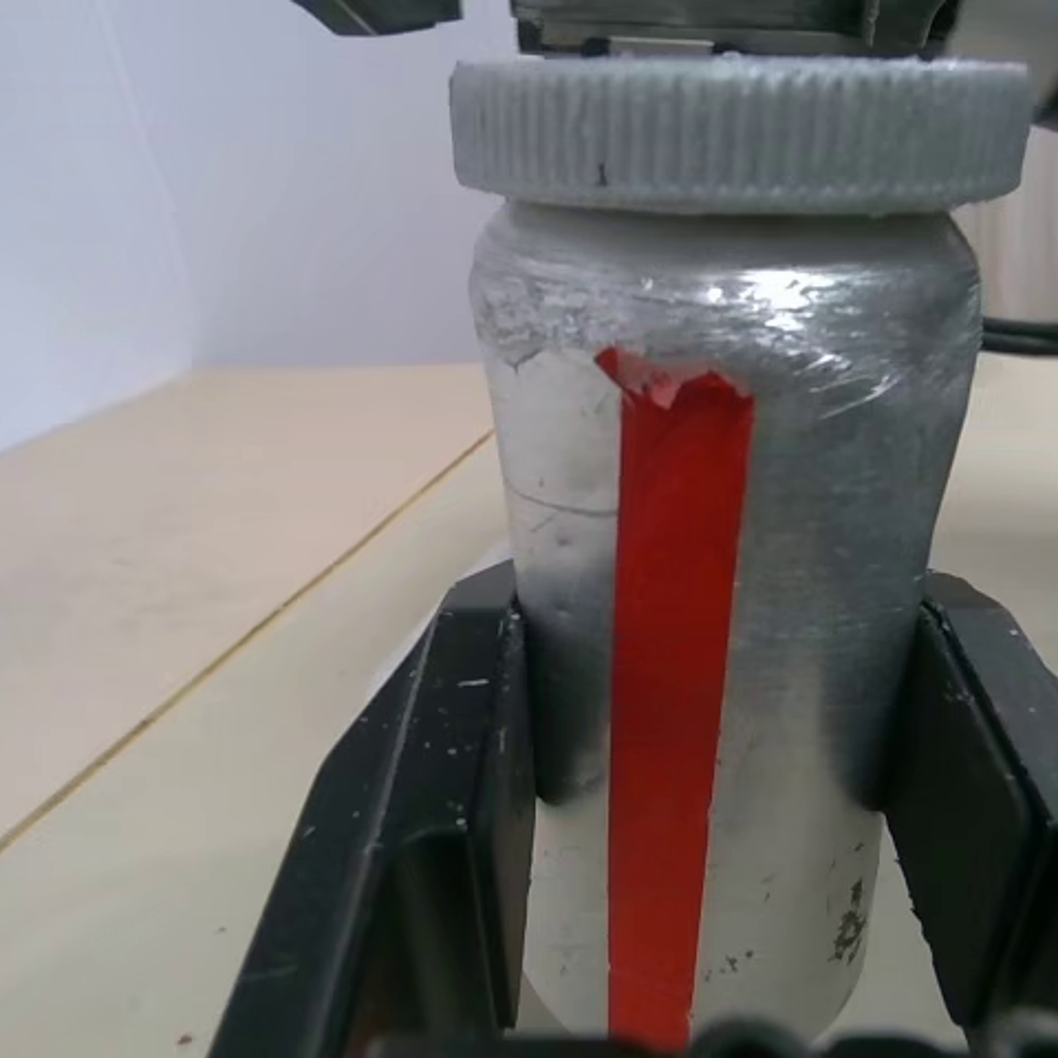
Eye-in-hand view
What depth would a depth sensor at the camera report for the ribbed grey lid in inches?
2 in
